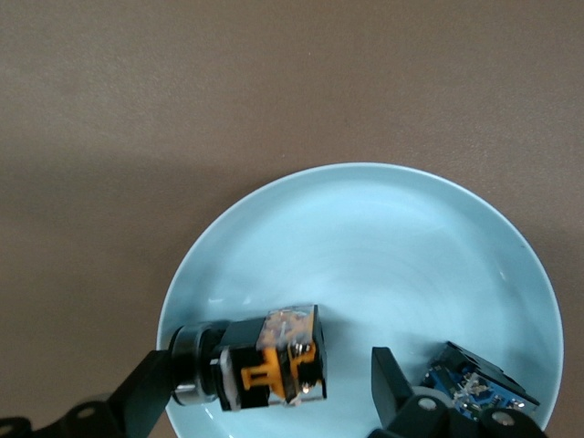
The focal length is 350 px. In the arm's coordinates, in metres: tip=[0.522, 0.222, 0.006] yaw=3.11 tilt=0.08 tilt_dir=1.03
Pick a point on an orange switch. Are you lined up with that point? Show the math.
Orange switch: pixel (261, 368)
Where the gripper would land: (272, 356)
Error right in the image ≈ -0.003 m
Error up in the image ≈ 0.007 m, ignoring height (the point only appears below the landing spot because of the viewpoint)
Image right, in the arm's axes = (cos(yaw), sin(yaw)) = (cos(3.11), sin(3.11)) = (-1.000, 0.032)
Image up, in the arm's axes = (-sin(yaw), cos(yaw)) = (-0.032, -1.000)
Move = error right × image right + error up × image up = -0.003 × (-1.000, 0.032) + 0.007 × (-0.032, -1.000) = (0.003, -0.007) m
New position = tip + move = (0.522, 0.222) + (0.003, -0.007) = (0.525, 0.215) m
Length of the move = √(0.003² + (-0.007)²) = 0.008 m
Lined up (within 0.02 m)? 0.008 < 0.02, so yes
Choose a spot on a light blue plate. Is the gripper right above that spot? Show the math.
Light blue plate: pixel (383, 237)
Where the gripper would land: (272, 356)
Error right in the image ≈ 0.052 m
Error up in the image ≈ 0.053 m
Image right, in the arm's axes = (cos(yaw), sin(yaw)) = (cos(3.11), sin(3.11)) = (-1.000, 0.032)
Image up, in the arm's axes = (-sin(yaw), cos(yaw)) = (-0.032, -1.000)
Move = error right × image right + error up × image up = 0.052 × (-1.000, 0.032) + 0.053 × (-0.032, -1.000) = (-0.054, -0.051) m
New position = tip + move = (0.522, 0.222) + (-0.054, -0.051) = (0.468, 0.171) m
Length of the move = √((-0.054)² + (-0.051)²) = 0.074 m
Lined up (within 0.02 m)? 0.074 ≥ 0.02, so no
